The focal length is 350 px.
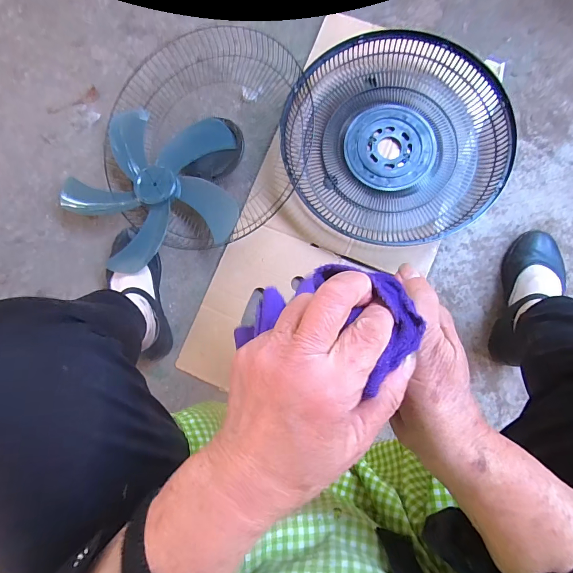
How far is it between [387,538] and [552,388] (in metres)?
0.195

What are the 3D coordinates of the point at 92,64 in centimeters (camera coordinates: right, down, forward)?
(-40.3, -46.1, 72.1)

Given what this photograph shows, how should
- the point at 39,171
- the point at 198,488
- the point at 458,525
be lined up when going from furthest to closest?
1. the point at 39,171
2. the point at 458,525
3. the point at 198,488

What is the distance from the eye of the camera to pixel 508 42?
69.7cm

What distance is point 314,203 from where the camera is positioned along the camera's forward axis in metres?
0.661

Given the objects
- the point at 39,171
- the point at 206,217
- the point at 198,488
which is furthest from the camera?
the point at 39,171

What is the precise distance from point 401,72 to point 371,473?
0.713 metres

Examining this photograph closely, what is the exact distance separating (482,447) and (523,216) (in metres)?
0.615

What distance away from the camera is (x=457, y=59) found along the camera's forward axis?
2.144 feet

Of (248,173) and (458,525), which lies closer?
(458,525)

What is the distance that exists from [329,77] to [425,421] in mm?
675

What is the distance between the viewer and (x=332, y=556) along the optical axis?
271 millimetres

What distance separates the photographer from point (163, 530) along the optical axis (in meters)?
0.181

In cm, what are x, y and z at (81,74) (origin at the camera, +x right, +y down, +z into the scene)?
(-42.4, -43.8, 71.8)

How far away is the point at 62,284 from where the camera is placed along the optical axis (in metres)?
0.671

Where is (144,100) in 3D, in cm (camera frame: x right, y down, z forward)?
(-28.5, -37.3, 69.7)

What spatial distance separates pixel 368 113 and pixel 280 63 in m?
0.193

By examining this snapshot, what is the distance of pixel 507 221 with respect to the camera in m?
0.658

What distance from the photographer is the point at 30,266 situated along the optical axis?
68.0 centimetres

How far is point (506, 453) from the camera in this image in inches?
7.61

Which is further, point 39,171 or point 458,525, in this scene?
point 39,171

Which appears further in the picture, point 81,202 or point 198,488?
point 81,202

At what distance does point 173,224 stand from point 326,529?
555mm
